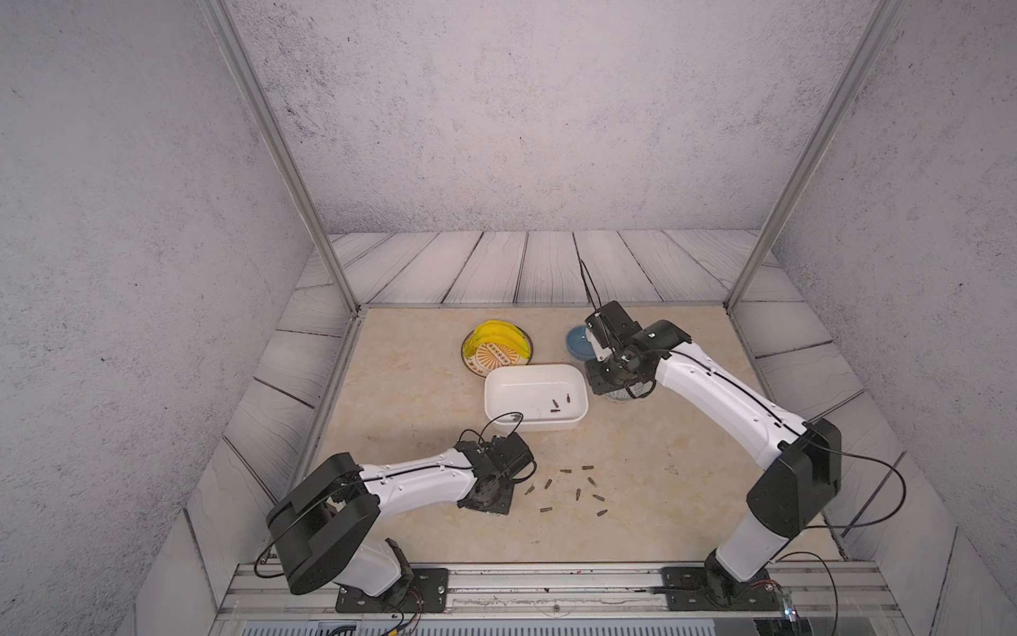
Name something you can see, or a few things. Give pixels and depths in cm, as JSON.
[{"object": "yellow banana bunch", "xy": [492, 331], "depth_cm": 109.3}, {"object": "aluminium front rail", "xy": [836, 594], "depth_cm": 71.5}]
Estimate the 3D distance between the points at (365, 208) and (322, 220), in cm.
12.0
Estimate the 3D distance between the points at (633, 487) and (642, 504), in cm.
4.0
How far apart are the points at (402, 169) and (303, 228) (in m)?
0.309
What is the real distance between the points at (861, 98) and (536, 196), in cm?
68.0
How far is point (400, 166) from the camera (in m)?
0.945
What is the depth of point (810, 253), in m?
0.935
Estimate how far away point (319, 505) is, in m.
0.475
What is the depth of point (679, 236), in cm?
108.9
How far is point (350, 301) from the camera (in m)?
1.231
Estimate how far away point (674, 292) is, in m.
1.239
